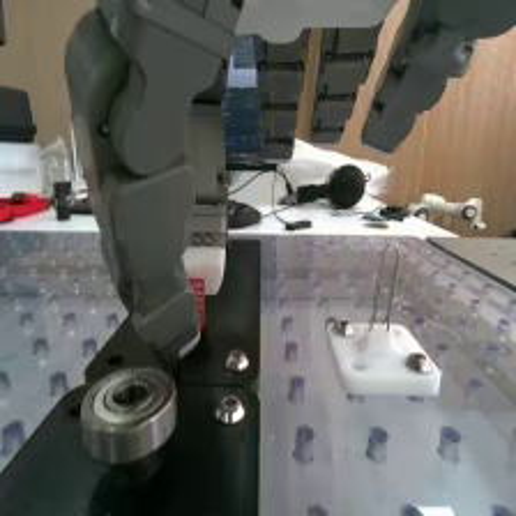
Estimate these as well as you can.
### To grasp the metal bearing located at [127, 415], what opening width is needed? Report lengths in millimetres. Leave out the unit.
23

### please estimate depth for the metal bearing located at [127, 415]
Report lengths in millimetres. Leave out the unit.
78

